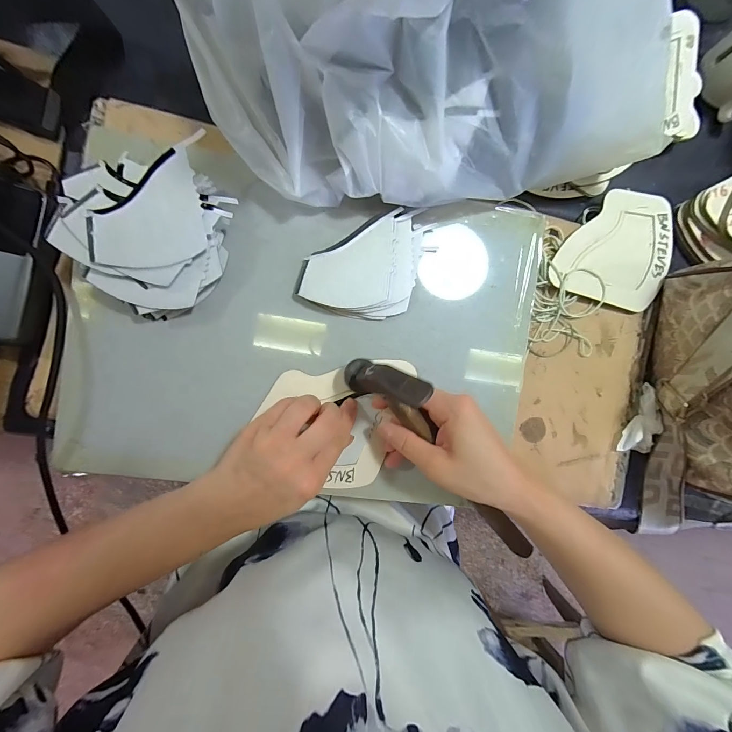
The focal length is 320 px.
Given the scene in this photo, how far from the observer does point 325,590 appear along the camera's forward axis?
224 millimetres

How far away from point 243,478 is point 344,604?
0.110 m

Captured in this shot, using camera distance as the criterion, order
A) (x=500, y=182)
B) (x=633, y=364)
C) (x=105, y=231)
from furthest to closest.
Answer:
(x=633, y=364)
(x=500, y=182)
(x=105, y=231)

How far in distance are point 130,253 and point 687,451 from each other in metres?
0.517

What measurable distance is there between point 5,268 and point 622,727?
54.0 cm

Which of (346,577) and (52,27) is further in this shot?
(52,27)

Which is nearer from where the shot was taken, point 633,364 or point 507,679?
point 507,679

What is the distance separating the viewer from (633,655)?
0.744 feet

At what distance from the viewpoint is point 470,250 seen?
0.978ft

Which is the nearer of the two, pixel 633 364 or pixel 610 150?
pixel 610 150

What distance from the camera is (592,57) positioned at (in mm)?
205

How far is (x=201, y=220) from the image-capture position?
0.247m

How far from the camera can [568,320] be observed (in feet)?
1.080

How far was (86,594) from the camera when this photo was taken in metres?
0.205

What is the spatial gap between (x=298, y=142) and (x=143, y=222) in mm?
128

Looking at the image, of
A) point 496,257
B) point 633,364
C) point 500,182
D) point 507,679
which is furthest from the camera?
point 633,364

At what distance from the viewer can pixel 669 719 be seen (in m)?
0.194

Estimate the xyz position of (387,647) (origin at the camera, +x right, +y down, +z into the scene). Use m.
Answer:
(0.013, 0.176, 0.200)

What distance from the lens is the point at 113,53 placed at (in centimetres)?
29.6

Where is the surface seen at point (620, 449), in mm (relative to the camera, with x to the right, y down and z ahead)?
(267, 88, 337)

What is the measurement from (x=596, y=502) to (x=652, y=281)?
0.783 ft

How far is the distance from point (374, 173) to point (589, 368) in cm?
28.6

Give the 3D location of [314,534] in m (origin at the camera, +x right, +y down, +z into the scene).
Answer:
(-0.045, 0.148, 0.282)
